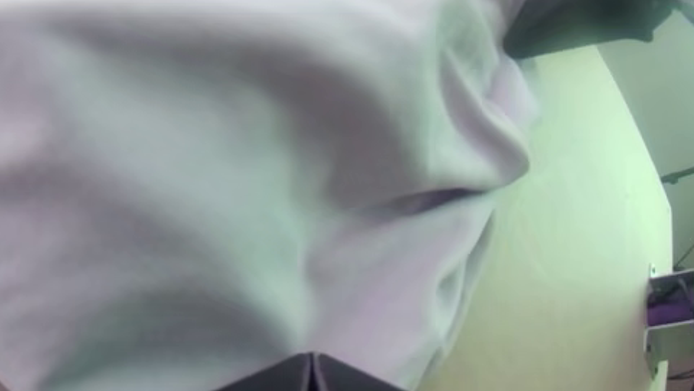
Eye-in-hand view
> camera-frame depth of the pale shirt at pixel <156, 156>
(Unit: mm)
approx. 79 mm
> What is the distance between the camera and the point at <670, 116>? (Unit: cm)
approx. 142.3 cm
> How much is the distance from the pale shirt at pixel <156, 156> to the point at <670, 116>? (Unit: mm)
approx. 1779 mm
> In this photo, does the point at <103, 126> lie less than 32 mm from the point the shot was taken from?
no
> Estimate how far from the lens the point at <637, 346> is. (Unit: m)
approx. 0.376 m
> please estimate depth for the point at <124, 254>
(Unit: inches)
approx. 3.0 in
